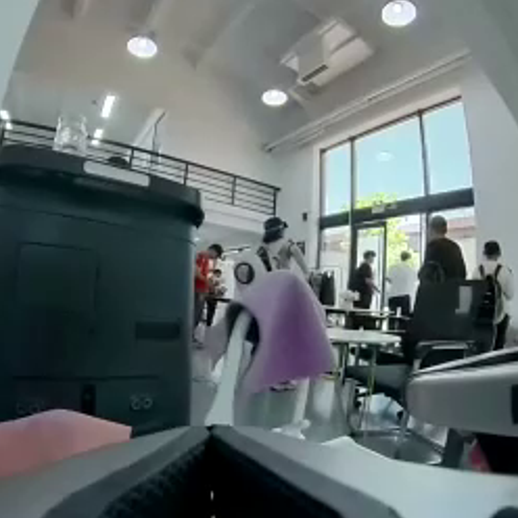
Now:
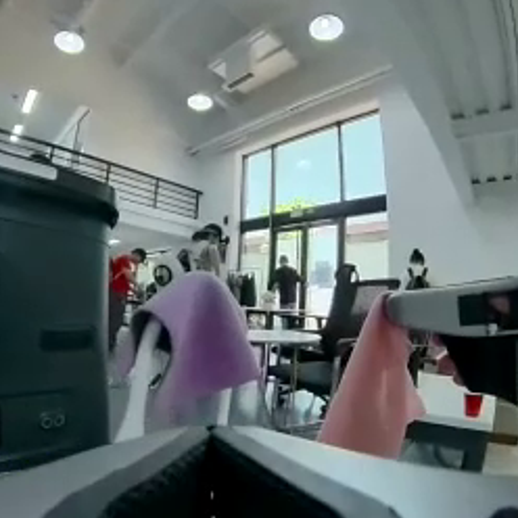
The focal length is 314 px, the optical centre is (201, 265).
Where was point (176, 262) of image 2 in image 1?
[257, 259]
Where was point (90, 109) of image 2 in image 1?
[167, 111]
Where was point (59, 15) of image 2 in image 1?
[130, 21]
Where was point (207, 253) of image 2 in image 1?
[287, 251]
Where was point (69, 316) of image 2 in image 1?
[158, 309]
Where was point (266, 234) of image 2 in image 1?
[346, 231]
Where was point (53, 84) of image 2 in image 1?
[129, 88]
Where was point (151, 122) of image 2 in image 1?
[226, 120]
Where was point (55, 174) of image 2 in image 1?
[147, 180]
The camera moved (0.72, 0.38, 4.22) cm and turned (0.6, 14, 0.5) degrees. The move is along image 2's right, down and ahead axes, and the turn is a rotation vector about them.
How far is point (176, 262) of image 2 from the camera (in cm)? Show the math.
In image 1: (257, 259)
Lens distortion: small
With the camera's turn undone = (257, 259) rotated by (-0.6, -14, -0.5) degrees = (180, 262)
Parallax in x = 180 - 176 = 4 px, too small to triangulate
Depth by eye: about 246.5 cm
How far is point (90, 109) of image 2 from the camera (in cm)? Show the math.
In image 1: (167, 111)
Lens distortion: too large to triangulate
Depth by eye: about 544.3 cm
